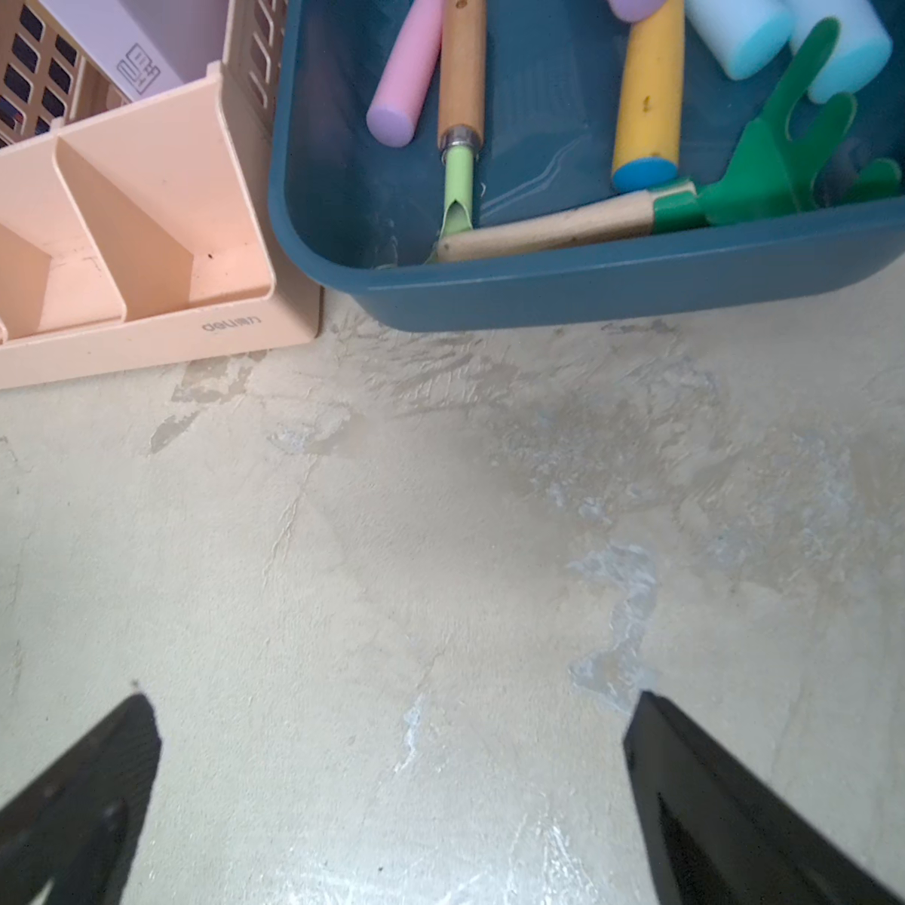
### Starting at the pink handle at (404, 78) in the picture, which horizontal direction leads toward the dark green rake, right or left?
right

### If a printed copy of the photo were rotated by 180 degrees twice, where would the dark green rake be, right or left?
right

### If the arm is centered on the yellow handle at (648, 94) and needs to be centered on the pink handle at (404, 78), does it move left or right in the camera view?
left

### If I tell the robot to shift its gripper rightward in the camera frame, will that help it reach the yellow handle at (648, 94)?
yes

